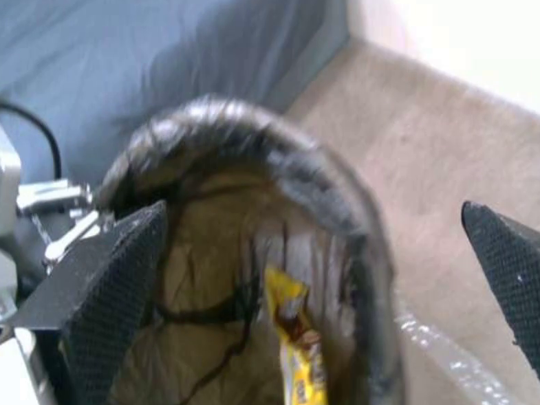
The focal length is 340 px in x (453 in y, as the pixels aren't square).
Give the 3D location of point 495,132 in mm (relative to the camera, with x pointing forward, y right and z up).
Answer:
(672, 466, 109)

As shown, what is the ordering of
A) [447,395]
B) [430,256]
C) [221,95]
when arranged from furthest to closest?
[221,95], [430,256], [447,395]

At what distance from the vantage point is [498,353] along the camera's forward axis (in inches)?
19.37

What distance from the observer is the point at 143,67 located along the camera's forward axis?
637mm

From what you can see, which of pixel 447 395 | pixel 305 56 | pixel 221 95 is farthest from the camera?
pixel 305 56

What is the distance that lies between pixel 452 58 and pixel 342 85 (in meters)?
0.267

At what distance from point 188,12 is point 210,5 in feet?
0.151

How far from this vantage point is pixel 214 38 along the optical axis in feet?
2.241

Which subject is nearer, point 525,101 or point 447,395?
point 447,395

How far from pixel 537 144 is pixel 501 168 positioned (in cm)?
8.1

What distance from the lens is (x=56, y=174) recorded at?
0.589 m

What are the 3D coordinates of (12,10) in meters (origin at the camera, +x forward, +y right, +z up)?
(1.048, -0.773, 0.434)

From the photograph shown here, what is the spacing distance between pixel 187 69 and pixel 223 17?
0.110 metres

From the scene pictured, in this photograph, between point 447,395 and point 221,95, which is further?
point 221,95

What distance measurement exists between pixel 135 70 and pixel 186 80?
9.2 cm

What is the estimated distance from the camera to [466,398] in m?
0.480

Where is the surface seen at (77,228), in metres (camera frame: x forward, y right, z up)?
(0.285, -0.159, -0.016)

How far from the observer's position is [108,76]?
64.3 centimetres

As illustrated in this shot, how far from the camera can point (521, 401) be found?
45.6cm

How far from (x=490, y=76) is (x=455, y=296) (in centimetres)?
40.1

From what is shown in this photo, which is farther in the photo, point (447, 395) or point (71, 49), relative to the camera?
point (71, 49)

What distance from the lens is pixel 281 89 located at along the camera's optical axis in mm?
871

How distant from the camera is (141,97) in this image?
638 mm
